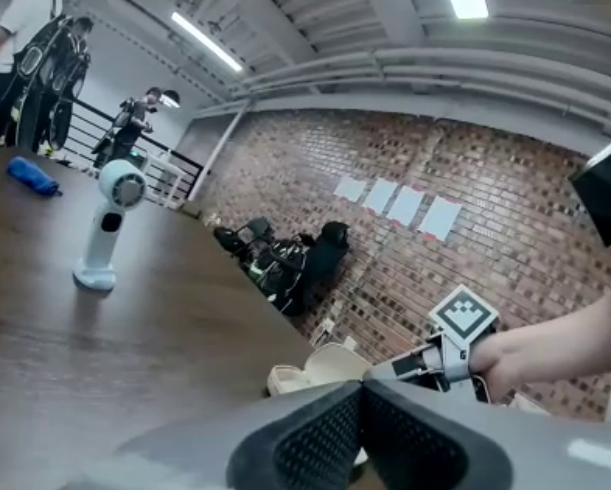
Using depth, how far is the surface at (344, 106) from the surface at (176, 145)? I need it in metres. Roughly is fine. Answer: 4.1
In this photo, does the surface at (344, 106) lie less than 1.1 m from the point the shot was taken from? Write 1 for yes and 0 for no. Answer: 0
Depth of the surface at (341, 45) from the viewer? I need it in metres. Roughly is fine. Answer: 2.3
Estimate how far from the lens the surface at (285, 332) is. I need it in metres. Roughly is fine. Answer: 0.5
